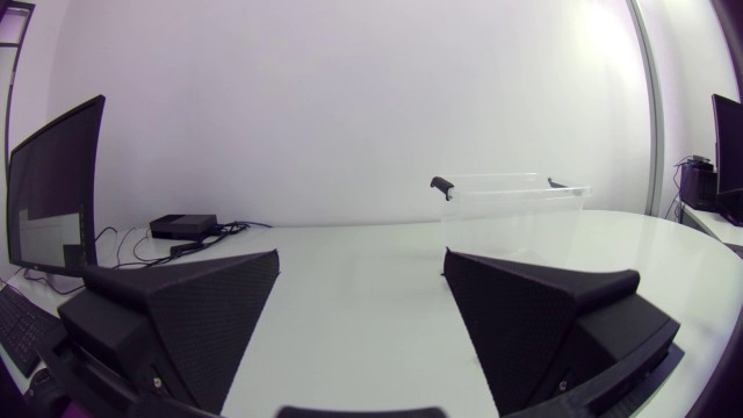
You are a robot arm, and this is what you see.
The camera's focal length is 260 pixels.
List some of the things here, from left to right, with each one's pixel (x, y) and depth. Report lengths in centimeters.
1. black power adapter box: [195, 228], 67.6 cm
2. clear plastic bin: [524, 217], 35.0 cm

